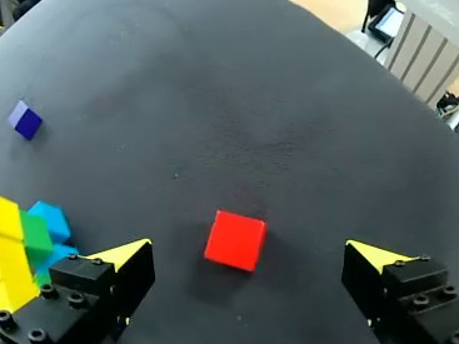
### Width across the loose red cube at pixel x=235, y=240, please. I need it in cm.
3.2 centimetres

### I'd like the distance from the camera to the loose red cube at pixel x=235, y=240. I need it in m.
0.151 metres

